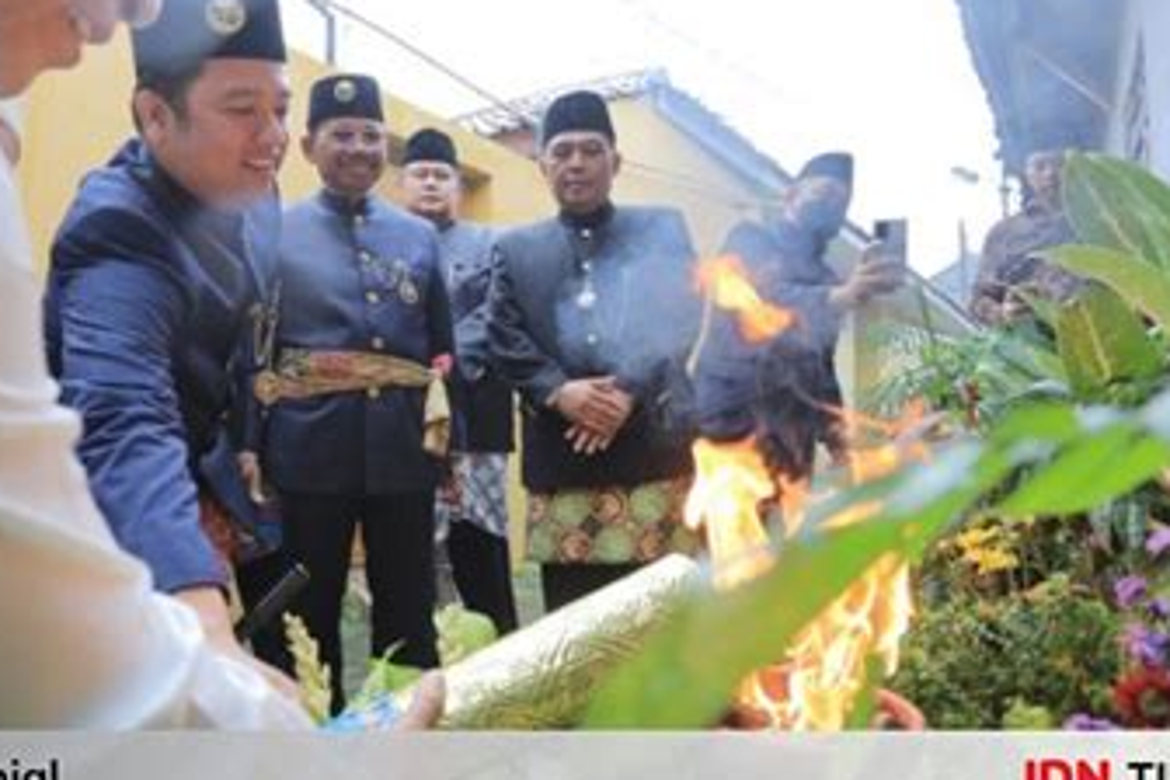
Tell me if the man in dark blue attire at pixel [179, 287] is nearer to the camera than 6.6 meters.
Yes.
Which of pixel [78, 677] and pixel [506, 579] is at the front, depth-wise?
Pixel [78, 677] is closest.
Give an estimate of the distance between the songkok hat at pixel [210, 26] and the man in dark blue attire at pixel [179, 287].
About 0.41 meters apart.
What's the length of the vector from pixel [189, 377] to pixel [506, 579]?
0.63 meters or so.
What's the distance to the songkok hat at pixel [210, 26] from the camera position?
It's roughly 3.69 meters from the lens.
